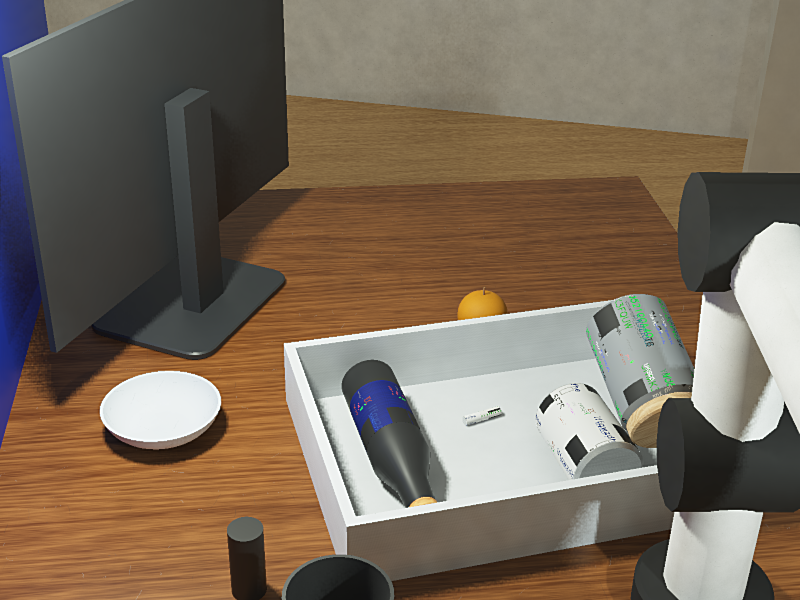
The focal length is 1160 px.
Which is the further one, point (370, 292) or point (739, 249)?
point (370, 292)

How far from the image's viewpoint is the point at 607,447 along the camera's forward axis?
3.663ft

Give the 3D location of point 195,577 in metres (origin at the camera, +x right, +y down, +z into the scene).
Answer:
(-0.187, 0.253, 1.062)

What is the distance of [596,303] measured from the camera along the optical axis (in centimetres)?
134.5

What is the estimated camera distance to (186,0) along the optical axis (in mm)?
1303

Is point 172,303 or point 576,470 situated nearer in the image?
point 576,470

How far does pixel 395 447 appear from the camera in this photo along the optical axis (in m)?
1.137

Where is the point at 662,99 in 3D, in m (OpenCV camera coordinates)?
(0.826, -0.631, 3.661)

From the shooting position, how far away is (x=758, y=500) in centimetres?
91.6

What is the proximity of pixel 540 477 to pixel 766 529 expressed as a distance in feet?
0.735

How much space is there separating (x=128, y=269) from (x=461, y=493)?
0.457m

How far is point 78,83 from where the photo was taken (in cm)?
115.6

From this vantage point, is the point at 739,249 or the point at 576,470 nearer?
the point at 739,249

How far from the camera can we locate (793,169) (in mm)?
3123

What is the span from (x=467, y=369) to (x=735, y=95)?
101.17 inches

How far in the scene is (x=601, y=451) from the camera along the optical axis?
111.6cm

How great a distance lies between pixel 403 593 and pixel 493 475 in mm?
188
